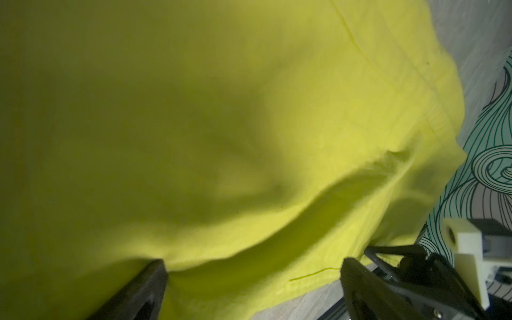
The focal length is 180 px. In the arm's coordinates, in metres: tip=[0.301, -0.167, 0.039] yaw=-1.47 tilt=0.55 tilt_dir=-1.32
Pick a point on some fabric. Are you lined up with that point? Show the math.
Fabric: pixel (222, 124)
Going straight down, the gripper lands at: (234, 234)
Offset right in the image ≈ -0.003 m
Offset up in the image ≈ 0.066 m
Image right, in the arm's axes = (cos(yaw), sin(yaw)) = (cos(-1.47), sin(-1.47)) = (0.101, -0.995)
Image up, in the arm's axes = (-sin(yaw), cos(yaw)) = (0.995, 0.101)
Move = offset right × image right + offset up × image up = -0.003 × (0.101, -0.995) + 0.066 × (0.995, 0.101) = (0.065, 0.010) m
New position = tip + move = (0.301, -0.167) + (0.065, 0.010) = (0.366, -0.157) m
Distance to move = √(0.065² + 0.010²) = 0.066 m
Lined up (within 0.02 m)? 0.066 ≥ 0.02, so no
